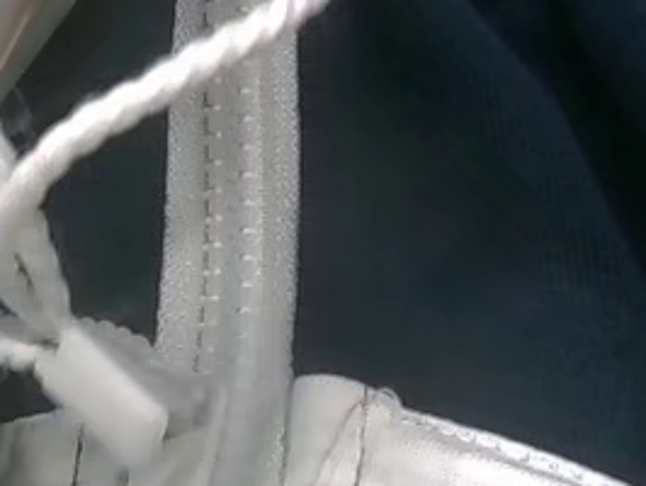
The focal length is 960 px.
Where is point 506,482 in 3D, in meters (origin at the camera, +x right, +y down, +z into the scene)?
(0.017, 0.023, 0.092)

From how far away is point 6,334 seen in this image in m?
0.085

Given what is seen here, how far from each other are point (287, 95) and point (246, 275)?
20 mm

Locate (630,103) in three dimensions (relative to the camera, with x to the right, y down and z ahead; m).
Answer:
(0.031, -0.014, 0.102)

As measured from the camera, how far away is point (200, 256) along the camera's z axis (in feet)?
0.325

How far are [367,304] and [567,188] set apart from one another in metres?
0.024

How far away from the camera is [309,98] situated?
4.22 inches

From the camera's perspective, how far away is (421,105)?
10.6 centimetres

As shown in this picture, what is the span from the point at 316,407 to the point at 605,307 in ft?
0.105

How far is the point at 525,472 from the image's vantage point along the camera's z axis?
0.304 feet

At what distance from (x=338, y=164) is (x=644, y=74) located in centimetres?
3.2

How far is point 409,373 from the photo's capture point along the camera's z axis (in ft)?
0.328

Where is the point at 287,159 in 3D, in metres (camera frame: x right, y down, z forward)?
(-0.004, -0.009, 0.102)

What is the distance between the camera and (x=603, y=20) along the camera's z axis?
103mm

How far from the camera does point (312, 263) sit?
10.2 centimetres

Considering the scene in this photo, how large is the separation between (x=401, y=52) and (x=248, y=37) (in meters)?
0.025

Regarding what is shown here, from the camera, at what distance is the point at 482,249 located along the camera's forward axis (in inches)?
4.12
